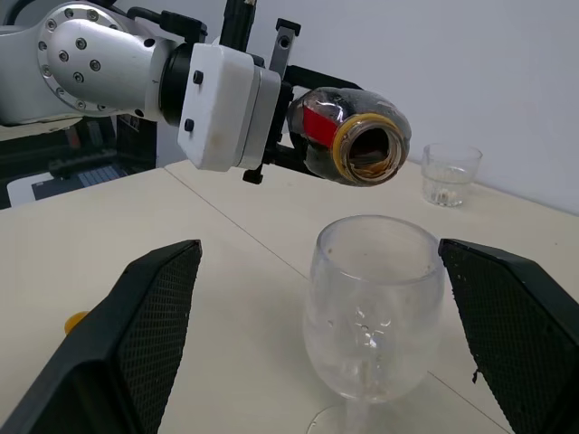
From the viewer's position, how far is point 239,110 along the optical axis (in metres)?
0.16

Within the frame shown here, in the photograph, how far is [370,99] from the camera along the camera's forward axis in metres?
0.15

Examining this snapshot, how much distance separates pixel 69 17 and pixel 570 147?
23.36 inches

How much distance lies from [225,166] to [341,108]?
5.8cm

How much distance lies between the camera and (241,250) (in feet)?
1.49

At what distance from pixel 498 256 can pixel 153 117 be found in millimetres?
195

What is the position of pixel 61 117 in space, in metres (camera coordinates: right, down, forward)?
(-0.136, -0.061, 0.218)

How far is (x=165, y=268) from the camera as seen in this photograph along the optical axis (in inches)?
3.00

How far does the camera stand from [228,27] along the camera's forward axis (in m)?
0.18

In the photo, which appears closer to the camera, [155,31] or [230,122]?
[230,122]

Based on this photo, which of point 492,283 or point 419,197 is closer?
point 492,283

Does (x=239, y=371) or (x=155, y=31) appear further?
(x=239, y=371)

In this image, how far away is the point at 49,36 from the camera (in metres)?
0.18

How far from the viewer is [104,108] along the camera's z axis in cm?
21.0

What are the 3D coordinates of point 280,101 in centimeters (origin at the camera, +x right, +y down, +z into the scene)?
(-0.1, -5.8, 18.0)

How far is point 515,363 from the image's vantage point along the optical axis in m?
0.07

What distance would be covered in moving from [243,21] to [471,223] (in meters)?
0.44

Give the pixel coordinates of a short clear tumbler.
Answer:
(450, 174)
